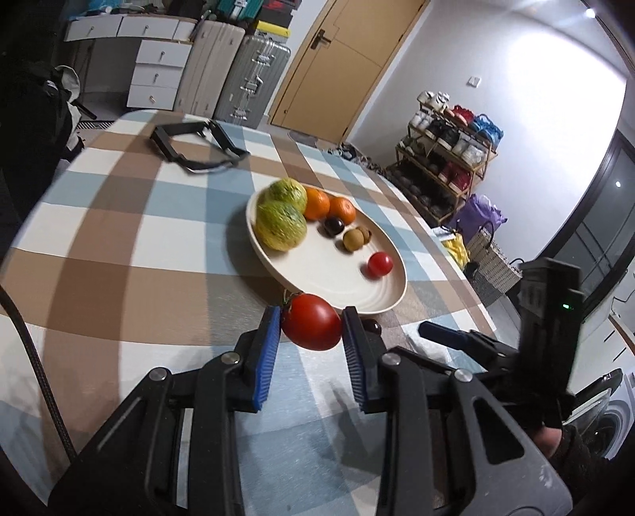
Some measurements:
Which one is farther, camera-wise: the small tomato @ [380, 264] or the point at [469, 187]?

point at [469, 187]

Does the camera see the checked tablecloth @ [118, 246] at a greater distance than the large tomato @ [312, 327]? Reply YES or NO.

YES

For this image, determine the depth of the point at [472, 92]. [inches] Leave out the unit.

68.8

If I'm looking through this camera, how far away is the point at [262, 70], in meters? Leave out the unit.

1.484

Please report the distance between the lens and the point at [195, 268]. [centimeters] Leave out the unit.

21.8

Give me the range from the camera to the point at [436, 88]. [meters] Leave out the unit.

2.124

